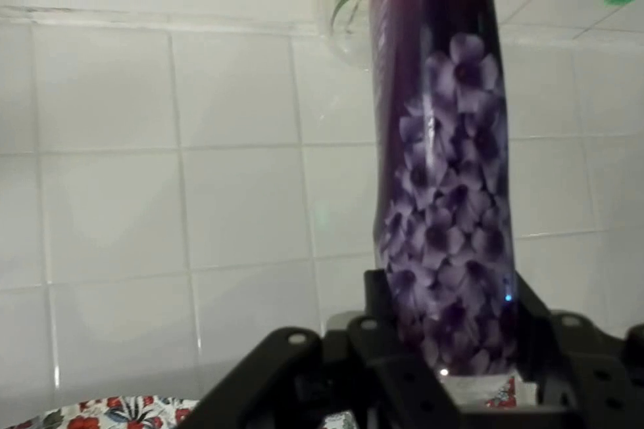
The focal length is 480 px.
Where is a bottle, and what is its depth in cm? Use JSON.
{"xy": [446, 163], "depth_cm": 13.5}
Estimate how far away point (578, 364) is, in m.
0.100
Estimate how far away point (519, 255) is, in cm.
52.3
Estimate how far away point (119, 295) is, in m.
0.409
